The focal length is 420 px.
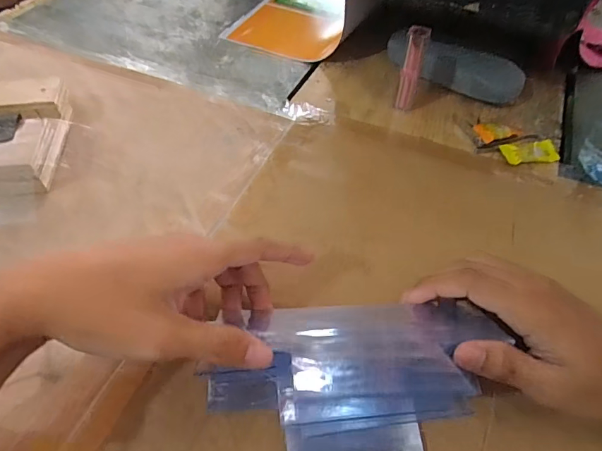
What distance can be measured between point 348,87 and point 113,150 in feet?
0.874

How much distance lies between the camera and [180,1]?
0.617 meters

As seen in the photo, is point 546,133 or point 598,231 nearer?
point 598,231

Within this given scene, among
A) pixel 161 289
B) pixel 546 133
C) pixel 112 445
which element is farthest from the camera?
pixel 546 133

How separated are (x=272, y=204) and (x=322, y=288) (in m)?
0.094

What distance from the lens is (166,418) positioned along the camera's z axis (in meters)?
0.255

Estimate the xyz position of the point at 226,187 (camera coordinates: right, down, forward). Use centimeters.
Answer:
(-6.6, -3.4, 37.0)

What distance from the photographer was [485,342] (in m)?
0.228

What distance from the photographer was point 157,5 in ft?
1.987

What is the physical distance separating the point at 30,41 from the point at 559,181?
24.44 inches

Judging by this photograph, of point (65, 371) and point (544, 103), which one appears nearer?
point (65, 371)

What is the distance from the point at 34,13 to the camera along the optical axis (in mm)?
581

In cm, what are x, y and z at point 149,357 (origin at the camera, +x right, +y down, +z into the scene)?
(-7.1, 6.3, 19.8)

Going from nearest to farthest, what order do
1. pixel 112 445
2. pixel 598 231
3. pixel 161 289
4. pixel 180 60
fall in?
pixel 161 289, pixel 112 445, pixel 598 231, pixel 180 60

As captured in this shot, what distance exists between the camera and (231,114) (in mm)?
435

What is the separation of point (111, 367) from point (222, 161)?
0.199 meters

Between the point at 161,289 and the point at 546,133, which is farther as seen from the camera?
the point at 546,133

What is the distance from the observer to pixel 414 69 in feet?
1.382

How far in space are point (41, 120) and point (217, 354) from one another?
29.3cm

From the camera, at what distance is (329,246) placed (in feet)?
1.112

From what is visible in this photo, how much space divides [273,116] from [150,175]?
139 mm

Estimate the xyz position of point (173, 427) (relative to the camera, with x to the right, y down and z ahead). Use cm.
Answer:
(-7.7, 12.2, 25.3)

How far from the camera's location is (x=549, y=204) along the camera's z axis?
380 millimetres
